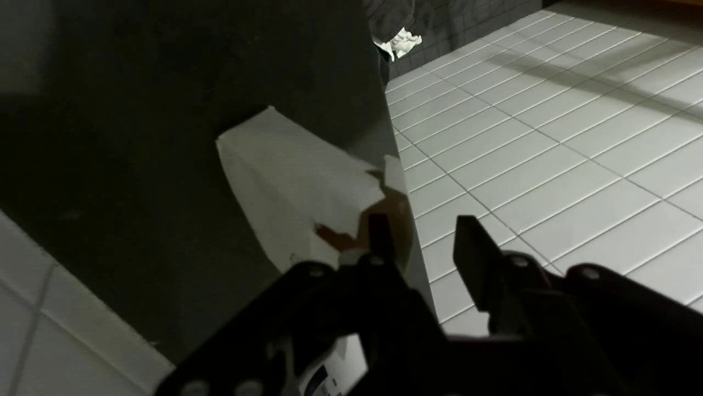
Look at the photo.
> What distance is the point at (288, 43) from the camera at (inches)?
approx. 7.8 inches
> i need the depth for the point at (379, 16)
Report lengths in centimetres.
approx. 105.6 centimetres
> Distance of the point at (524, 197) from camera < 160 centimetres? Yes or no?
yes
